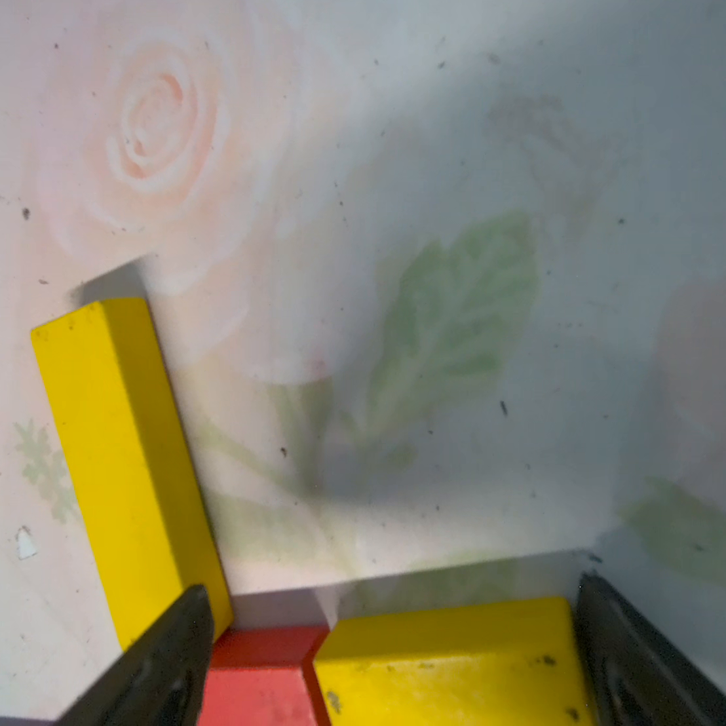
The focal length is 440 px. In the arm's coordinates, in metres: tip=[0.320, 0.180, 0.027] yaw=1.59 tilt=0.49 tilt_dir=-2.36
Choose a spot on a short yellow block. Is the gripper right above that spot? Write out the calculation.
Short yellow block: at (441, 654)
Spot straight below the gripper: (402, 556)
Gap right in the image ≈ 0.014 m
Gap up in the image ≈ -0.009 m
Image right, in the arm's axes = (cos(yaw), sin(yaw)) = (cos(1.59), sin(1.59)) = (-0.019, 1.000)
Image up, in the arm's axes = (-sin(yaw), cos(yaw)) = (-1.000, -0.019)
Move = gap right * image right + gap up * image up = 0.014 * (-0.019, 1.000) + (-0.009) * (-1.000, -0.019) = (0.009, 0.014) m
Target = tip + move = (0.320, 0.180) + (0.009, 0.014) = (0.329, 0.194) m
Length of the move = sqrt(0.009^2 + 0.014^2) = 0.017 m
Lined up (within 0.02 m)? 0.017 < 0.02, so yes
